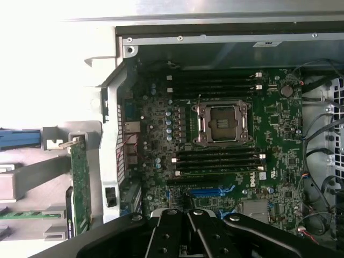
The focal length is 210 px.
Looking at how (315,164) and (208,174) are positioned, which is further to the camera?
(315,164)

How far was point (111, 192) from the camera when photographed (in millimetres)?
211

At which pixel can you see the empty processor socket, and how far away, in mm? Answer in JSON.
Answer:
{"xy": [222, 123], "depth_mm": 359}

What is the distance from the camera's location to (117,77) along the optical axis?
8.75 inches

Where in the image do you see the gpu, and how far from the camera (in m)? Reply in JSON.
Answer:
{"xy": [81, 188], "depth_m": 0.316}

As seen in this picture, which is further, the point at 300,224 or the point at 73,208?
the point at 300,224

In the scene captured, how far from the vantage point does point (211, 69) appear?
0.355m

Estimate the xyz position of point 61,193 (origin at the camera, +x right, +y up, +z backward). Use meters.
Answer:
(-0.194, -0.110, -0.371)

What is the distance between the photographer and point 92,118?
37.4 cm

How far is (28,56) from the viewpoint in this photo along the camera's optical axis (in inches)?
14.52

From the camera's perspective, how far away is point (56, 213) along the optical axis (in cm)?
34.9

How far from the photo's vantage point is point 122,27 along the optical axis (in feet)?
0.673

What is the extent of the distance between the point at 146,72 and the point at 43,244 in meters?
0.356

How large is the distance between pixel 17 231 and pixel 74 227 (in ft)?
0.514

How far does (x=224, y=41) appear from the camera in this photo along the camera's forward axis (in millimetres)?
210

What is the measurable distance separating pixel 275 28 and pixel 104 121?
0.199 m

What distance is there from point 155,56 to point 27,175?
216mm

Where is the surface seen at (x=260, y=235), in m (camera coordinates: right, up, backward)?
(0.037, -0.044, -0.088)

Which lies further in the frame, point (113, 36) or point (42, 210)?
point (42, 210)
